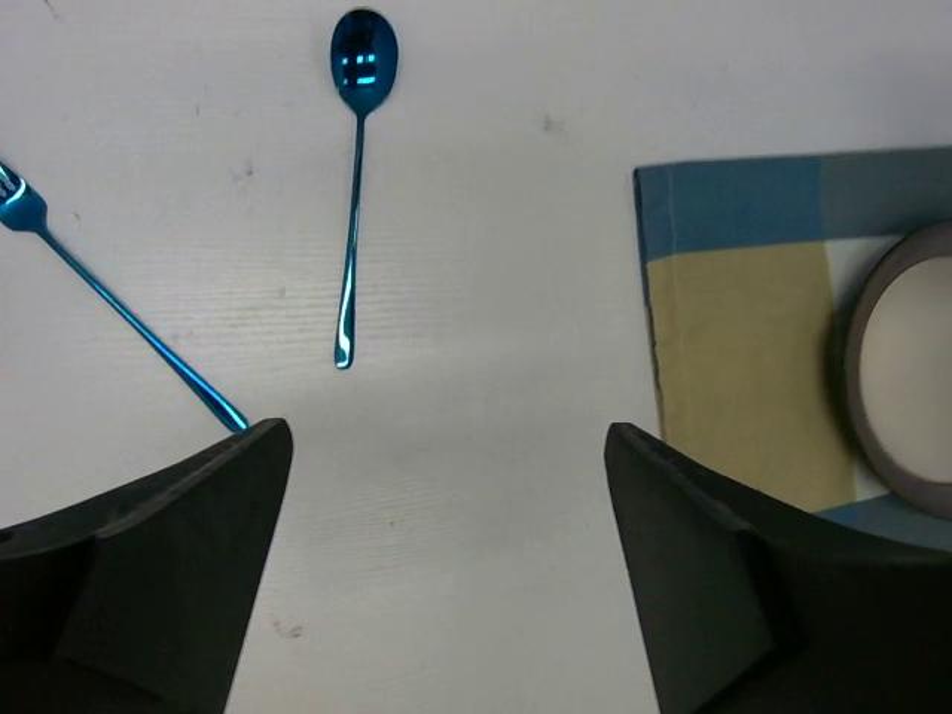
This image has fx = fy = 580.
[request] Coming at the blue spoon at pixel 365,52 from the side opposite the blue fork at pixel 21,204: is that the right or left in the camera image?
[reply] right
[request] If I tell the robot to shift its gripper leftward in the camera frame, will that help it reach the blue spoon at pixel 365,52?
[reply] yes
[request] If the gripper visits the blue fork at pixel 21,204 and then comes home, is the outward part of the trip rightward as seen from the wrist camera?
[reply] no
